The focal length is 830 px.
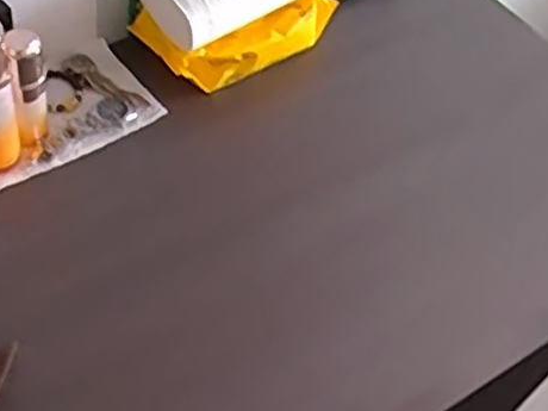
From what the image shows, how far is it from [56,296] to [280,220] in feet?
0.695

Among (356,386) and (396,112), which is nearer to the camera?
(356,386)

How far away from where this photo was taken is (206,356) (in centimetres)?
67.5

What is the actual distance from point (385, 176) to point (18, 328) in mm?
377

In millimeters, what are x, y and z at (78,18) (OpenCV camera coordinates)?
(-200, -192, 826)

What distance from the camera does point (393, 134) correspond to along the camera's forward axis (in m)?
0.858

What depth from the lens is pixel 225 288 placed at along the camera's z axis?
0.709 metres

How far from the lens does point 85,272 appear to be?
70.0 cm

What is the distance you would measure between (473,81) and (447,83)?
0.115 ft

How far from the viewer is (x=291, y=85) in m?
0.881

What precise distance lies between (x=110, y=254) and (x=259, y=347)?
15.1 centimetres

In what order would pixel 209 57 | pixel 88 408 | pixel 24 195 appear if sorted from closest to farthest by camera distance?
pixel 88 408 → pixel 24 195 → pixel 209 57

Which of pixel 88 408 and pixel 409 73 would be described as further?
pixel 409 73

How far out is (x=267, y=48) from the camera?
0.865m

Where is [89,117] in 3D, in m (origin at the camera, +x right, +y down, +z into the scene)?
(-0.183, -0.088, 0.809)

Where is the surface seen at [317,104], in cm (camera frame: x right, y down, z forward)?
(4.4, -10.4, 86.2)

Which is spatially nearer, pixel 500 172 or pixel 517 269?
pixel 517 269

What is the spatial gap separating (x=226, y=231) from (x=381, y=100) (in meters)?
0.244

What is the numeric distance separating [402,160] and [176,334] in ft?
0.987

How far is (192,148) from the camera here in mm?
800

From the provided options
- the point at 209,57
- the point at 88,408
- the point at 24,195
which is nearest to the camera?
the point at 88,408

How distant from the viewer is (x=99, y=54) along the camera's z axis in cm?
87.3

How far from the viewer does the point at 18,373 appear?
2.113ft
